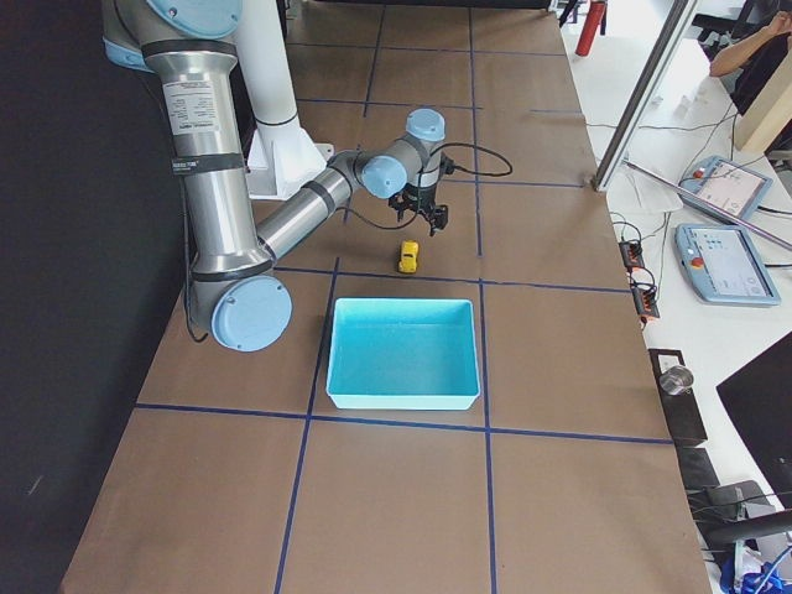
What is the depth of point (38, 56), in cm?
76.9
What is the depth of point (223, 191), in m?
0.625
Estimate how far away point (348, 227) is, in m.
1.357
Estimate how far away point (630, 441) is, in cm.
99.5
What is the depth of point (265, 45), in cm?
109.6
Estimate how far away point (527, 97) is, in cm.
173.8
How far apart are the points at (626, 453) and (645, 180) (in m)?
1.049
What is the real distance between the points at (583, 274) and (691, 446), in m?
0.483
